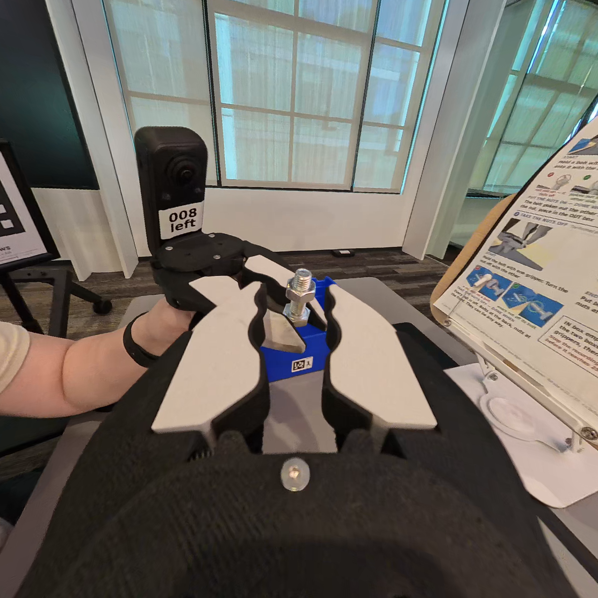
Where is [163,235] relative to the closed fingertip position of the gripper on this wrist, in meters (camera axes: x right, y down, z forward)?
(-0.110, -0.046, 0.061)

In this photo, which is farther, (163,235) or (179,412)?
(163,235)

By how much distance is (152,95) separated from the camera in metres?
2.167

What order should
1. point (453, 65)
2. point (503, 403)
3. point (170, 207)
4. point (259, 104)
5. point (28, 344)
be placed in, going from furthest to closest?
1. point (453, 65)
2. point (259, 104)
3. point (503, 403)
4. point (28, 344)
5. point (170, 207)

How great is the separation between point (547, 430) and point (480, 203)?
13.908 feet

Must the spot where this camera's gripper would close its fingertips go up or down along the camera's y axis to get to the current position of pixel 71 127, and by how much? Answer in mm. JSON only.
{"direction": "up", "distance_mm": 675}

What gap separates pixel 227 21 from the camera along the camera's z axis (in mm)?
2080

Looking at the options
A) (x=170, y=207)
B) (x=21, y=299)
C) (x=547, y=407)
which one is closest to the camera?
(x=170, y=207)

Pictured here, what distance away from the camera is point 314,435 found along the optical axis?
37.7 cm

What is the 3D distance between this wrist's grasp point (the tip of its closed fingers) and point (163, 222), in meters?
0.129

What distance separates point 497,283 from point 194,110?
2.854 metres

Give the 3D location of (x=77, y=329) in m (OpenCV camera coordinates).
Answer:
(-1.465, 0.199, 1.661)

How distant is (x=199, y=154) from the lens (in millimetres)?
178

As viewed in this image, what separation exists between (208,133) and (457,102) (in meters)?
2.585

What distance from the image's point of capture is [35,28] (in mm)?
859

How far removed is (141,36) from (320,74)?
4.995 feet

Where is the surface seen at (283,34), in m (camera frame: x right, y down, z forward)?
(-0.133, -2.339, 2.216)

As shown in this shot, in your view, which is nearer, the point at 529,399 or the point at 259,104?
the point at 529,399

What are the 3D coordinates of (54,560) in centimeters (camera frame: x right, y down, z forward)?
(-4.1, 4.4, 4.3)

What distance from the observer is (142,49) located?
6.631 feet

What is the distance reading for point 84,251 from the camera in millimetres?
2247

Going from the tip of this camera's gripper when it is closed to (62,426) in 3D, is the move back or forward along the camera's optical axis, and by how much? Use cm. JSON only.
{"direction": "forward", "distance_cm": 31.4}

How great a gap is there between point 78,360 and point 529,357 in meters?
0.573

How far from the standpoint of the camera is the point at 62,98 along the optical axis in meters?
0.954

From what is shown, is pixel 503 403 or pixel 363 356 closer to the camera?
pixel 363 356

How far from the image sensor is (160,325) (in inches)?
9.77

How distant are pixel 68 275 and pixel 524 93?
16.570ft
